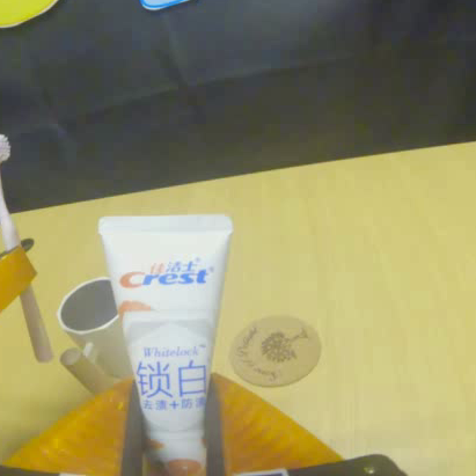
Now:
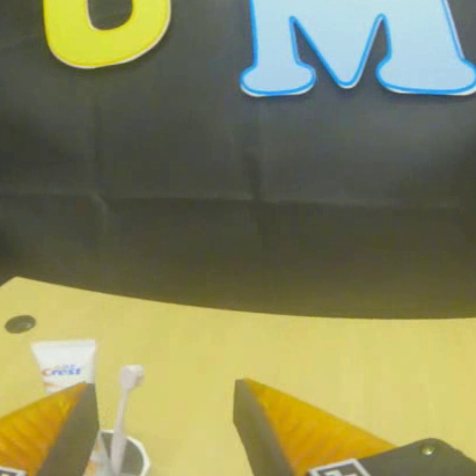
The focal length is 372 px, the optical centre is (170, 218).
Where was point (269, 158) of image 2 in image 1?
[180, 56]
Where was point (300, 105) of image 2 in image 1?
[194, 8]
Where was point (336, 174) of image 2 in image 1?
[238, 56]
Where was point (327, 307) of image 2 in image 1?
[269, 167]
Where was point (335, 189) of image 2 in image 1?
[241, 68]
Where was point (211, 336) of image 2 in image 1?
[175, 205]
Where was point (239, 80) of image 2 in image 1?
[139, 1]
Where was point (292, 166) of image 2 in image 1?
[200, 58]
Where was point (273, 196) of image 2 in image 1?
[193, 85]
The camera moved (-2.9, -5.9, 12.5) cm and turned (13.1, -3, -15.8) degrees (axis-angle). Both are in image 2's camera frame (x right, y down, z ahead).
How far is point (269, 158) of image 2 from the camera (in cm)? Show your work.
In image 1: (180, 56)
Lens distortion: too large to triangulate
Estimated depth ≈ 54.4 cm
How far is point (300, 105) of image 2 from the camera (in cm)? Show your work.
In image 1: (194, 8)
Lens distortion: too large to triangulate
Estimated depth ≈ 49.8 cm
